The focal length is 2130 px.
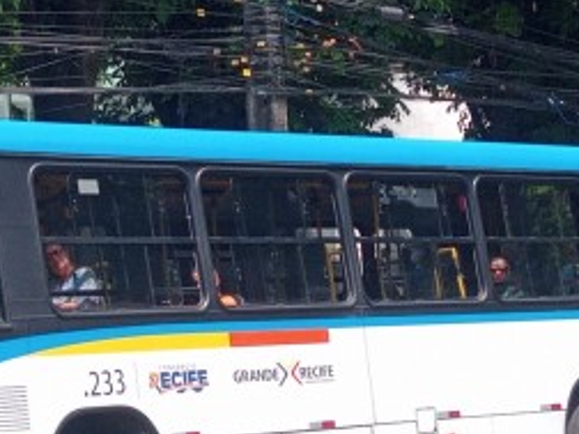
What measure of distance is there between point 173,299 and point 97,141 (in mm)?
1382

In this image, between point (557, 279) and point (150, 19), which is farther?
point (150, 19)

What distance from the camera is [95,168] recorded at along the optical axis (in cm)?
1639

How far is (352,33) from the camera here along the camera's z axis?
2855 centimetres

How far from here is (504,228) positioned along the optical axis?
20046 millimetres

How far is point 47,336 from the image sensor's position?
51.3 feet

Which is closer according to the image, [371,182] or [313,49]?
[371,182]

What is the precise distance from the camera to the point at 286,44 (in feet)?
79.9

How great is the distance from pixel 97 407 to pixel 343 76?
45.2 feet

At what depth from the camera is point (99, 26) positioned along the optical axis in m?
27.9

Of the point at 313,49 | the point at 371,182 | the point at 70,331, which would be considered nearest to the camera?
the point at 70,331

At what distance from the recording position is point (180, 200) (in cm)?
1695

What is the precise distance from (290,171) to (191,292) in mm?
1646

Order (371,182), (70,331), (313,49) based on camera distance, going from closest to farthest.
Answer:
1. (70,331)
2. (371,182)
3. (313,49)

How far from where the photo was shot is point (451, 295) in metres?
19.3

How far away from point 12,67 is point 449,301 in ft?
28.9

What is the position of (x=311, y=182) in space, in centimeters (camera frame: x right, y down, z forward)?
(18, -29, 1809)

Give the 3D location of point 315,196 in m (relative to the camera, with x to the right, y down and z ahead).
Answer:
(0.22, -0.17, 18.11)

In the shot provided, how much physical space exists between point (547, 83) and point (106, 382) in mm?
17695

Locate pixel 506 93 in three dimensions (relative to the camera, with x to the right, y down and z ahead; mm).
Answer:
(3264, -1867, 32324)

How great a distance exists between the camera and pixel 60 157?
16.1m

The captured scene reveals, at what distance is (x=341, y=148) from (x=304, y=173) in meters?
0.63

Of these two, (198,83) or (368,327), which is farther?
(198,83)
